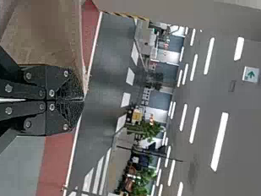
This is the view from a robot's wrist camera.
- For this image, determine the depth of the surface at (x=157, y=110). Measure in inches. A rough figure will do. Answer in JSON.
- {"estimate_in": 550}
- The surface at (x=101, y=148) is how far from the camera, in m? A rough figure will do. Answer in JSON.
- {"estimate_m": 5.07}
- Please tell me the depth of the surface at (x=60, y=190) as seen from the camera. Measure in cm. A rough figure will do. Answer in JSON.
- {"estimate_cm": 298}
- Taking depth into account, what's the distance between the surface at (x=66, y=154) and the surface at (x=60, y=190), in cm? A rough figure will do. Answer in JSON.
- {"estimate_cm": 60}
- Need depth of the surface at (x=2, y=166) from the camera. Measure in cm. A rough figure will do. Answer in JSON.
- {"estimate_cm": 167}
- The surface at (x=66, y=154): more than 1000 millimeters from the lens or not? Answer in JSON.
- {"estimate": true}
